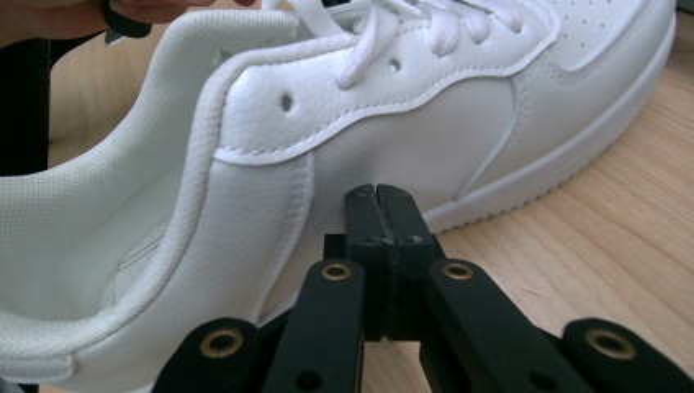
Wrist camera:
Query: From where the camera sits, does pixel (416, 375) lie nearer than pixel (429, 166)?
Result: No
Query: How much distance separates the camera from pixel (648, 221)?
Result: 13.5 centimeters
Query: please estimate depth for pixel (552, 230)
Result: 14.3 centimeters
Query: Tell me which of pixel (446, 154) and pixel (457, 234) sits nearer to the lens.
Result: Pixel (446, 154)
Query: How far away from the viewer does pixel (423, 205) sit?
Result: 11.5 centimeters
